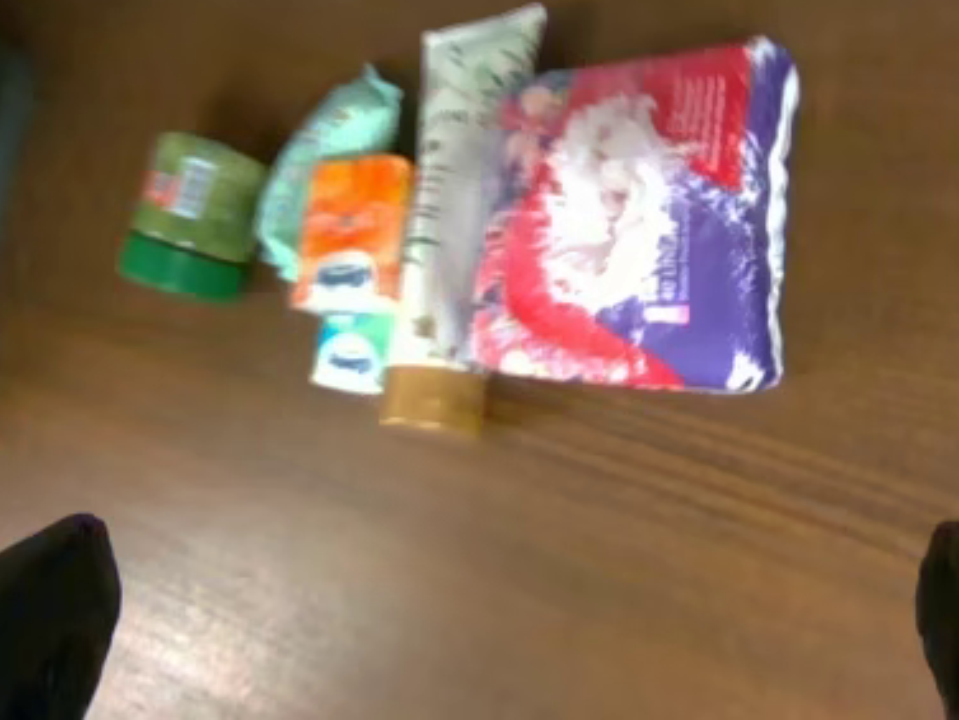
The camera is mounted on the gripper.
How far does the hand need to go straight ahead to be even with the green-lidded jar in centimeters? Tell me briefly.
Roughly 33.6 centimetres.
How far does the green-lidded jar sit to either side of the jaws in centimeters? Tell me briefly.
It's 17.6 centimetres to the left.
